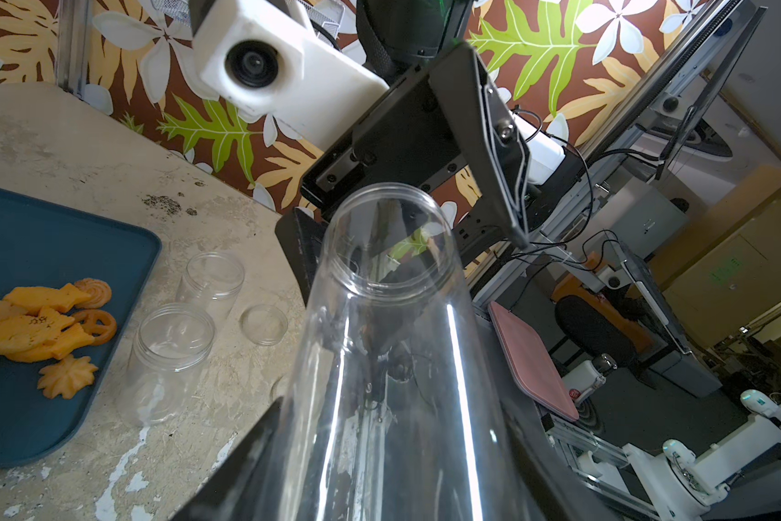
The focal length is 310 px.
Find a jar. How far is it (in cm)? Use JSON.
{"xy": [177, 331], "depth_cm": 29.5}
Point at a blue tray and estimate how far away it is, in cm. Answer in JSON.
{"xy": [37, 245], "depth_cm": 38.6}
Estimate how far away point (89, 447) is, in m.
0.291
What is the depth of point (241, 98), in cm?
13.1
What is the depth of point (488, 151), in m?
0.113
